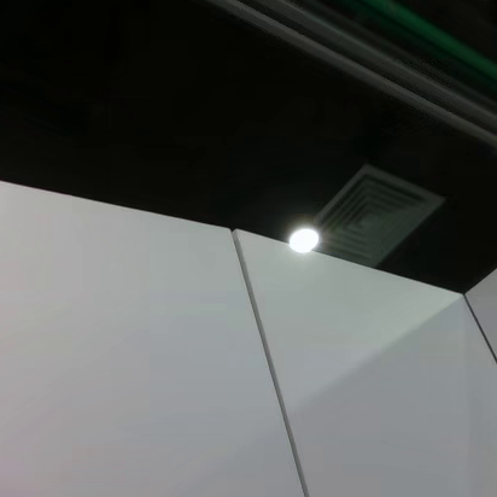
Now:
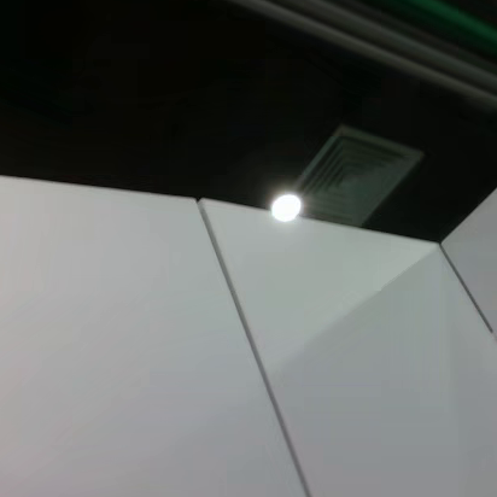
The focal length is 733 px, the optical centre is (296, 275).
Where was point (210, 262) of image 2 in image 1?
[238, 294]
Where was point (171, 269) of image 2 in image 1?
[200, 298]
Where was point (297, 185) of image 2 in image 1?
[316, 220]
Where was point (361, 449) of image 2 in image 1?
out of view
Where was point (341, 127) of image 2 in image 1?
[366, 166]
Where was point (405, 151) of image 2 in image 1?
[427, 196]
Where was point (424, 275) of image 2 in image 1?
[447, 325]
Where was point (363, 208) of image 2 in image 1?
[380, 248]
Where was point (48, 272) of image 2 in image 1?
[81, 290]
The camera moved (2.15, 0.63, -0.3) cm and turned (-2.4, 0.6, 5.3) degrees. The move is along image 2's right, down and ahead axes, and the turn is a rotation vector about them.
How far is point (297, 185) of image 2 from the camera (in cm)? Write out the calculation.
In image 1: (316, 220)
Lens distortion: small
With the camera's turn undone = (316, 220) rotated by (2.4, -0.6, -5.3) degrees = (302, 188)
Shift in x = 302 - 297 = 5 px, too small to triangulate
Depth by eye ≈ 264.8 cm
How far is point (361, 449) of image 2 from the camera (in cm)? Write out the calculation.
In image 1: out of view, so can't triangulate
Depth by eye ≈ 66.5 cm
